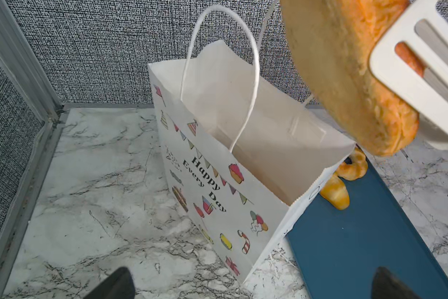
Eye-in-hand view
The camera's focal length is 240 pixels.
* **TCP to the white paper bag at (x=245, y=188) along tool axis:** 12.8 centimetres
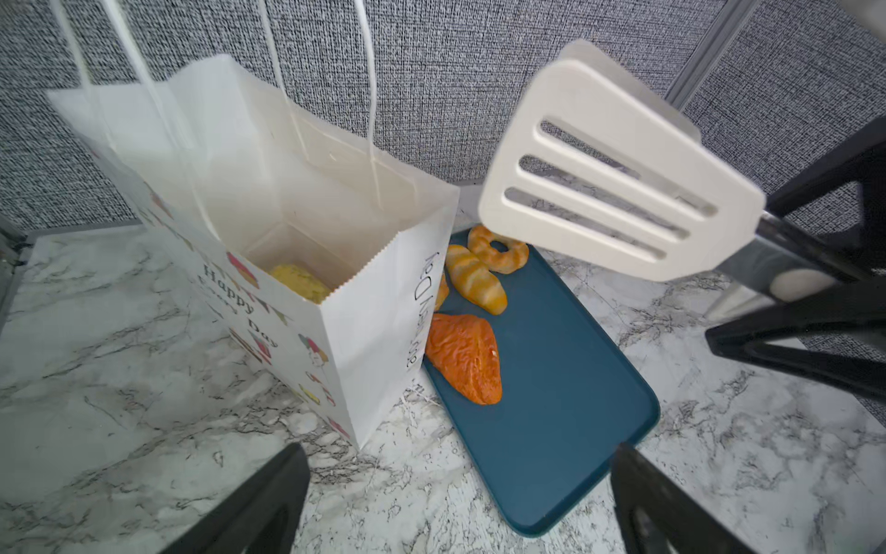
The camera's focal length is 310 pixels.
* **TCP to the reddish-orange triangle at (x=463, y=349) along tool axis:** 24.2 centimetres
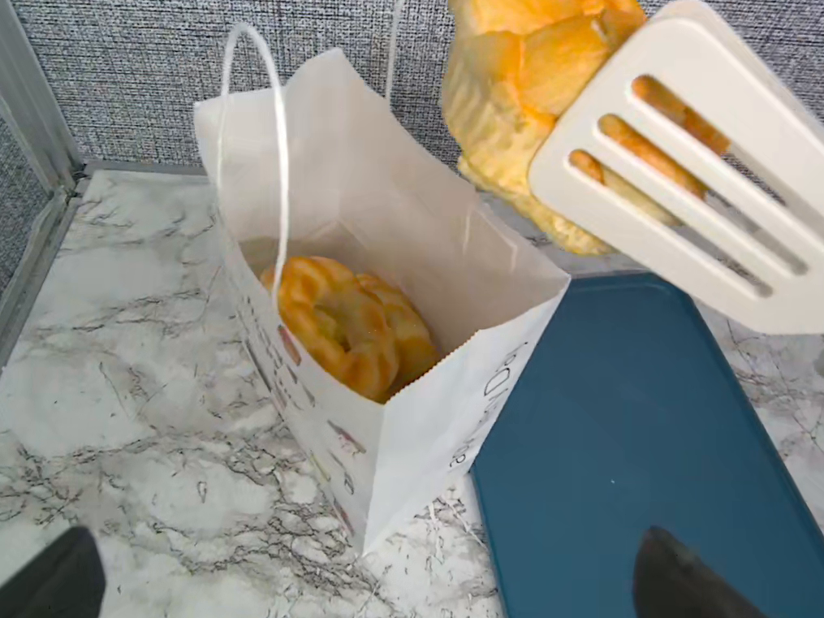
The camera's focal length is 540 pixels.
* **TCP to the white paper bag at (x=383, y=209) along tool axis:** 32.0 centimetres
